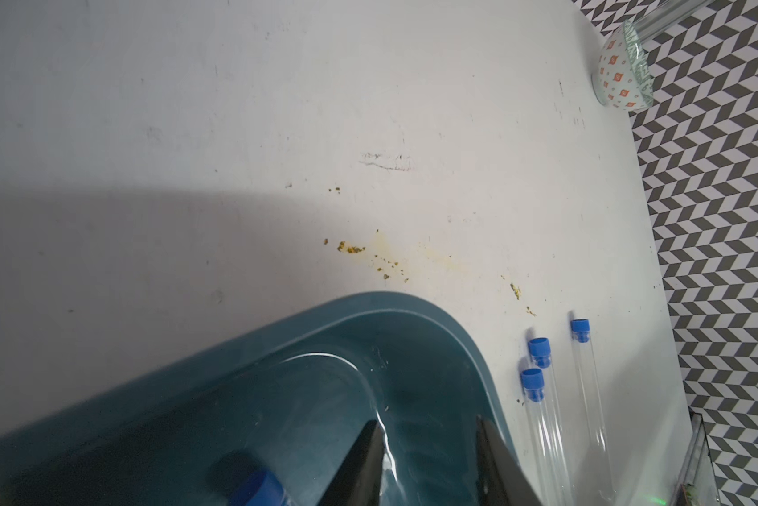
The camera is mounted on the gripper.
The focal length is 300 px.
What's the distance from the claw tips to the blue cap seen at (539,345)?
(A) 5.6 centimeters
(B) 8.2 centimeters
(C) 12.1 centimeters
(D) 17.7 centimeters
Answer: (D) 17.7 centimeters
